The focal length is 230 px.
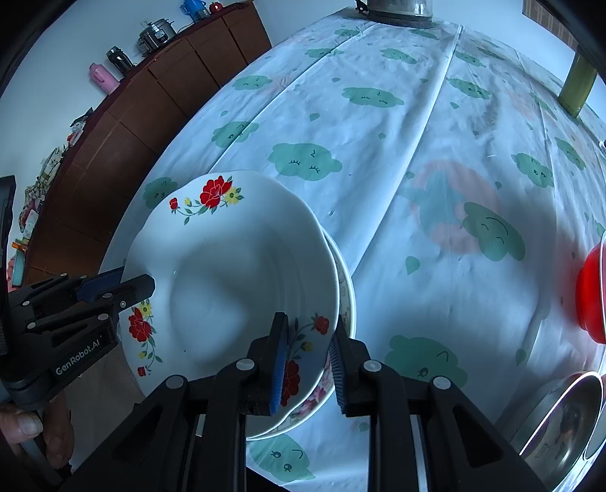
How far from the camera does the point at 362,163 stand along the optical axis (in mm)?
185

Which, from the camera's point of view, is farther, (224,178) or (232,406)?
(224,178)

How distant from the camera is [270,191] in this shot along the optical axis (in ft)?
0.440

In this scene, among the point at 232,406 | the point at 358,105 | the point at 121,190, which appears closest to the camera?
the point at 232,406

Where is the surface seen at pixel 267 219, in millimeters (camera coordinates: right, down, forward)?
(-23, -25, 139)

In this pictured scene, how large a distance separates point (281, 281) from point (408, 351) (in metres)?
0.097

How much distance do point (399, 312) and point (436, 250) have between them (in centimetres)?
5.4

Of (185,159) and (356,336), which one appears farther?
(185,159)

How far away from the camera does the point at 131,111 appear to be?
100.3cm

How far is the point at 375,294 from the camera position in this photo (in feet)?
0.506

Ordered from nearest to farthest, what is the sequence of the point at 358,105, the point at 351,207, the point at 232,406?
the point at 232,406
the point at 351,207
the point at 358,105

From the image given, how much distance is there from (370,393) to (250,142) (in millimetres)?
244

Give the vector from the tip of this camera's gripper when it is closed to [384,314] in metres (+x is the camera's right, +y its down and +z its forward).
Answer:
(0.053, 0.000, 0.020)

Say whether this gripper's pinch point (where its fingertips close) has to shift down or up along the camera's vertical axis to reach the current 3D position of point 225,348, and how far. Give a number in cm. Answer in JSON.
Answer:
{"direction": "down", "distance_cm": 2.2}

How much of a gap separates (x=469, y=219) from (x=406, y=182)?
0.061m

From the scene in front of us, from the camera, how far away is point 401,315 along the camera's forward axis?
0.480ft

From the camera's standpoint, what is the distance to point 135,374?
0.125m

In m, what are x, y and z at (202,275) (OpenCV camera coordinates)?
(-0.075, 0.011, 0.158)

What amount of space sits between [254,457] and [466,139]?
35.0cm

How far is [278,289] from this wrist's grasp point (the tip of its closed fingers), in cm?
2.7

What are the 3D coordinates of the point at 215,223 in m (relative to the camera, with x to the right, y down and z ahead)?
(-0.064, -0.027, 0.157)

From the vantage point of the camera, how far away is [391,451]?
0.040 meters

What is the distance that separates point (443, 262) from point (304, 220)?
10.7 cm

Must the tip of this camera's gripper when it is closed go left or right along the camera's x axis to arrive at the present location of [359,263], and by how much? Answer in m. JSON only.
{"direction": "right", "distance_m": 0.037}

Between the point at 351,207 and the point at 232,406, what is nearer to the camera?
the point at 232,406

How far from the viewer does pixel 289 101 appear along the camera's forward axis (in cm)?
23.0

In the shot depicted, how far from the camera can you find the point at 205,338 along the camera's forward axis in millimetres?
147
